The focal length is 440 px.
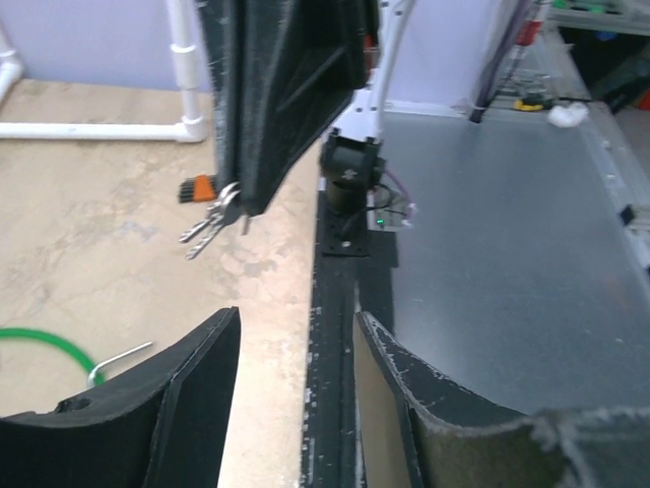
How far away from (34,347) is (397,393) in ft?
1.92

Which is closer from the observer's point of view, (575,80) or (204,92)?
(204,92)

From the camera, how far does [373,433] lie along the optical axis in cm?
9.2

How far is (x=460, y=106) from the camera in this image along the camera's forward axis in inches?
34.17

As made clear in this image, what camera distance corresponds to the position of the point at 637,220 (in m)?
0.71

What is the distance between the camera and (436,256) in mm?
652

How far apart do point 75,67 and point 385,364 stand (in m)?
0.96

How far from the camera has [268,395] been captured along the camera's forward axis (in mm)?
515

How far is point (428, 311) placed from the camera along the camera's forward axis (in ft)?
1.95

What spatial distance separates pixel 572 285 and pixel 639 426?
70.0cm

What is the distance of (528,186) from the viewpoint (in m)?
0.76

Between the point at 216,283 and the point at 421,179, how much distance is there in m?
0.39

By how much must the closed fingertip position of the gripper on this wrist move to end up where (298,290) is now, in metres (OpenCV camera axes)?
(-0.027, 0.039, 0.457)

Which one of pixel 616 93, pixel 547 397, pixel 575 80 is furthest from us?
pixel 616 93

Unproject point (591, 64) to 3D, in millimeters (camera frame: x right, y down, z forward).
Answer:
(799, -537, 1312)

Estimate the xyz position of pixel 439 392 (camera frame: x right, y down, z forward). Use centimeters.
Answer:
(2.1, 2.7, 7.9)

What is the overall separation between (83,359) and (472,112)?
0.77 meters

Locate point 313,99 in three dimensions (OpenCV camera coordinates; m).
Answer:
(-0.005, -0.061, 0.184)

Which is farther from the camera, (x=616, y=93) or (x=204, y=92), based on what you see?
(x=616, y=93)

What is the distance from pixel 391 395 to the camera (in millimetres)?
78

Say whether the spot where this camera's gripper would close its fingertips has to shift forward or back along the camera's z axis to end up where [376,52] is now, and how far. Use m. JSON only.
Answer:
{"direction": "forward", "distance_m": 0.047}

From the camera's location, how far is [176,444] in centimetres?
7.7

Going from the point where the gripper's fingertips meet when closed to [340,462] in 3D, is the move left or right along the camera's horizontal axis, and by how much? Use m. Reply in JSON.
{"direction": "right", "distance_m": 0.027}

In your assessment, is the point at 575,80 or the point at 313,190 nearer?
the point at 313,190

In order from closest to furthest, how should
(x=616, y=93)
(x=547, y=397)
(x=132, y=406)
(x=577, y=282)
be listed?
(x=132, y=406)
(x=547, y=397)
(x=577, y=282)
(x=616, y=93)

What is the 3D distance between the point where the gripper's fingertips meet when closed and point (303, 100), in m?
0.09

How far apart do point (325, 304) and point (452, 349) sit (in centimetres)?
17.5
